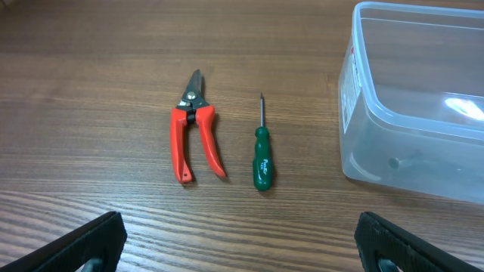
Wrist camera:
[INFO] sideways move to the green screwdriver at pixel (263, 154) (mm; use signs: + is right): 21
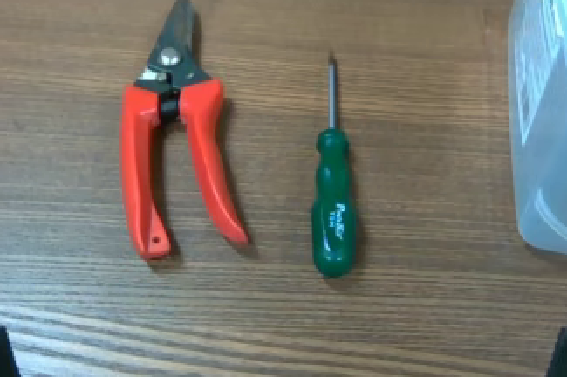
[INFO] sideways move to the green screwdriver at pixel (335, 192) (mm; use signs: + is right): 21
